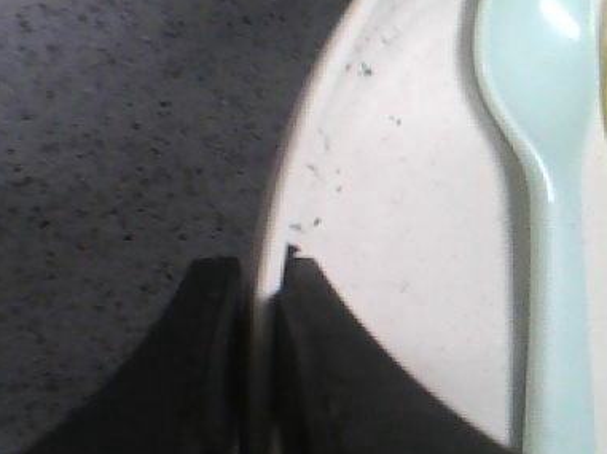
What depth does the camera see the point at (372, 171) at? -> 5.7 in
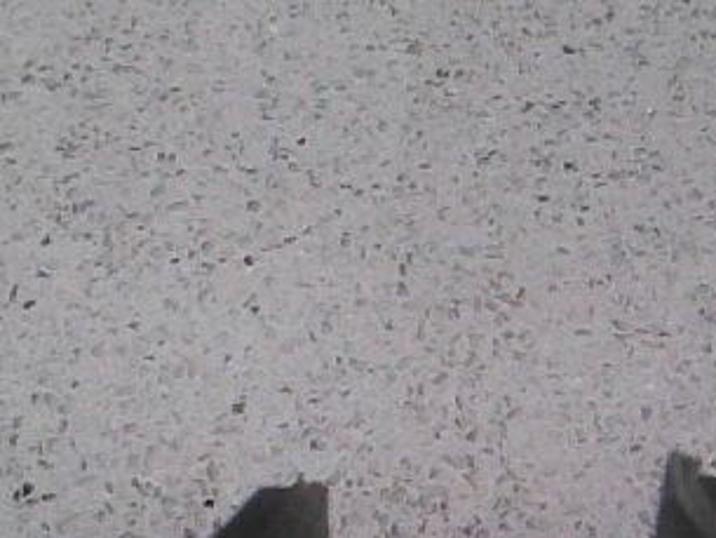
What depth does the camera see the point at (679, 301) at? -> 9.4 in
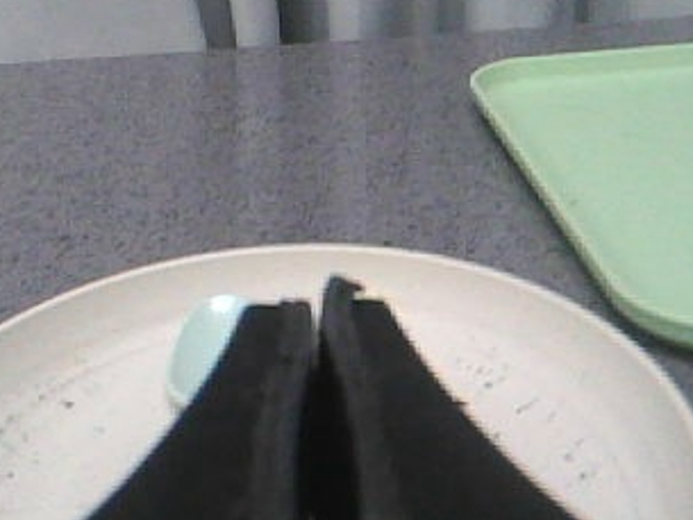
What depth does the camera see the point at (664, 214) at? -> 16.8 in
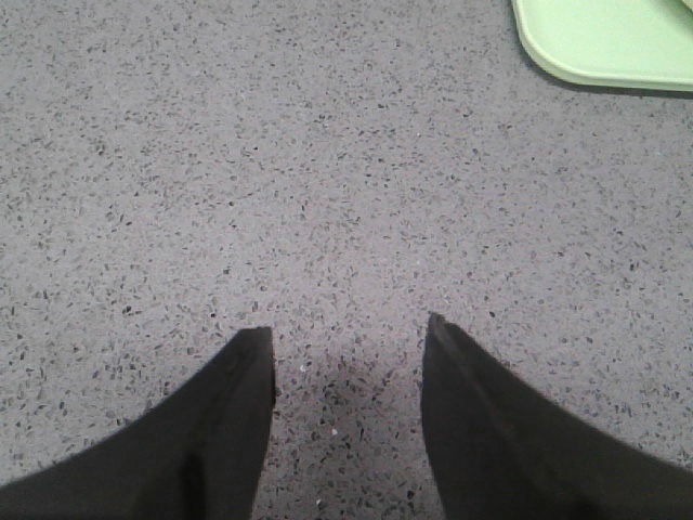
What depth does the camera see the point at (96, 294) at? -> 8.4 in
